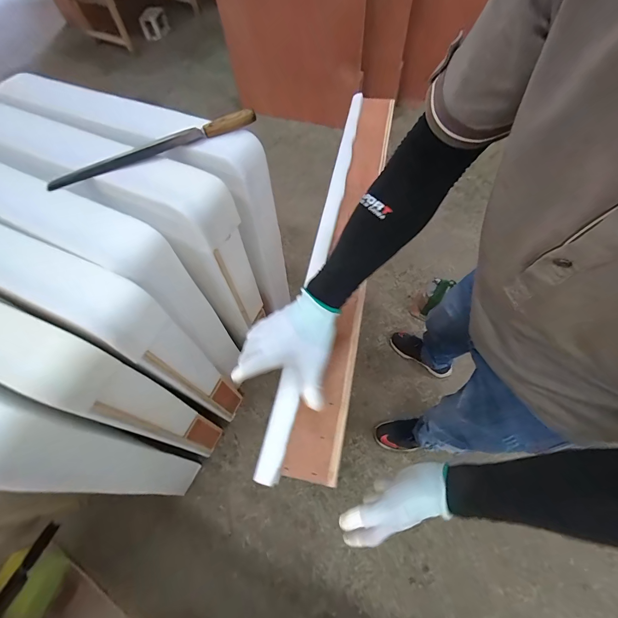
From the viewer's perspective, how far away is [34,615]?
0.807 metres

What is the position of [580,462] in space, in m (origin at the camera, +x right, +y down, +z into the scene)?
(0.278, 0.158, 0.315)

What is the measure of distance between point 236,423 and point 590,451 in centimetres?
114.0

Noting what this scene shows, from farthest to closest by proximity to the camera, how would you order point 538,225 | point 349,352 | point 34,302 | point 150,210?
1. point 150,210
2. point 34,302
3. point 349,352
4. point 538,225

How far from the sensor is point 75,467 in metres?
0.571

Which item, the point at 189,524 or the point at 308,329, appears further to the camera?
the point at 189,524

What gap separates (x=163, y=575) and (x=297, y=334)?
3.703 feet

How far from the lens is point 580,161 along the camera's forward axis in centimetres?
18.7

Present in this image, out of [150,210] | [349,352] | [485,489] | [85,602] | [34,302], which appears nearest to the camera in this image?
[485,489]

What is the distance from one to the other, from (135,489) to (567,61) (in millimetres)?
1081

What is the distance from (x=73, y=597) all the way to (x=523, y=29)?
1456 millimetres

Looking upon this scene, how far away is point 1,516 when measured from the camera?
0.846 meters

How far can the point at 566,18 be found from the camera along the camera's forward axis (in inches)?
6.85

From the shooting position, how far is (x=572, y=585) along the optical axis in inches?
37.70

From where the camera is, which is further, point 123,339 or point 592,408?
point 123,339

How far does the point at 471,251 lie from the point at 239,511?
1.514m

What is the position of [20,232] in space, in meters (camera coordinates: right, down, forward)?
(-0.582, -0.155, 0.620)

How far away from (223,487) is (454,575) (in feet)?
2.710

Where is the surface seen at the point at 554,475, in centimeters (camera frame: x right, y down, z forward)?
(25.6, 17.3, 32.0)

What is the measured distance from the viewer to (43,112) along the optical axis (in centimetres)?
79.1

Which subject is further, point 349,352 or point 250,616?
point 250,616

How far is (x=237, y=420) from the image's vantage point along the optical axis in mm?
1250

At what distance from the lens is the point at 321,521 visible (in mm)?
1084
